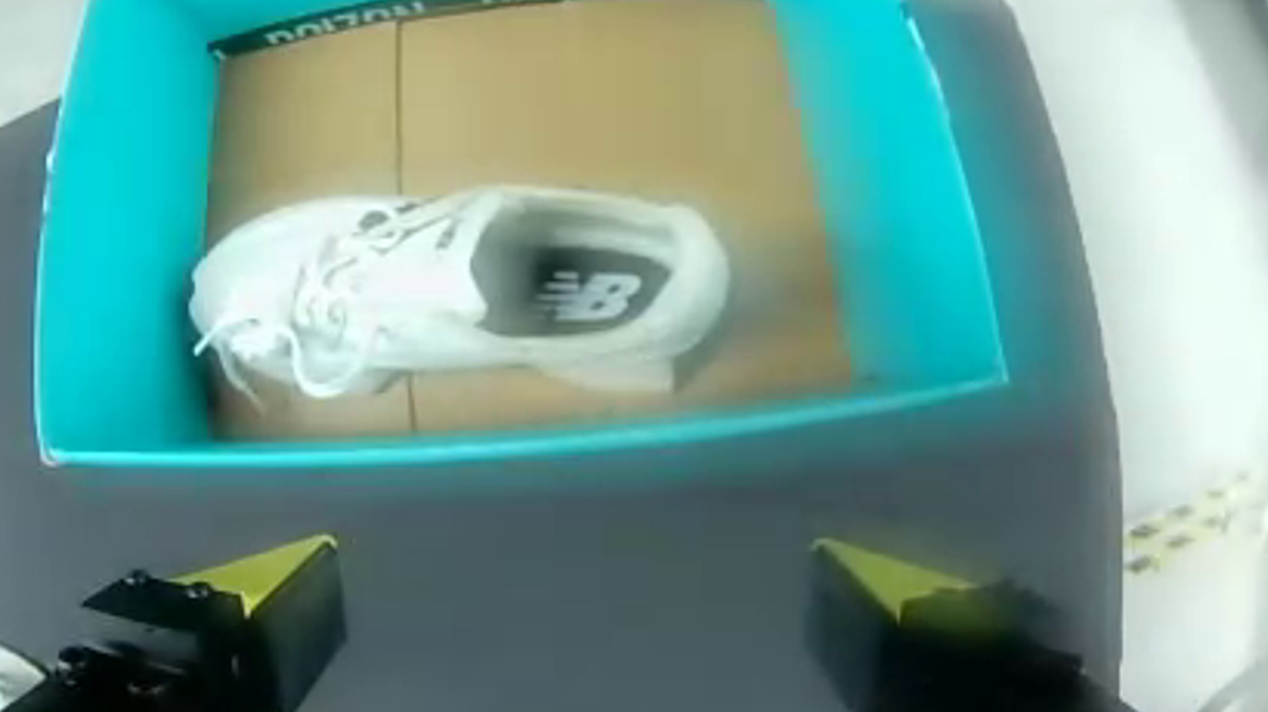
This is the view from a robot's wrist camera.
Side to side, the width of the shoe at pixel x=332, y=298 is about 0.071 metres.
The shoe at pixel x=332, y=298 sits 0.279 metres from the camera.
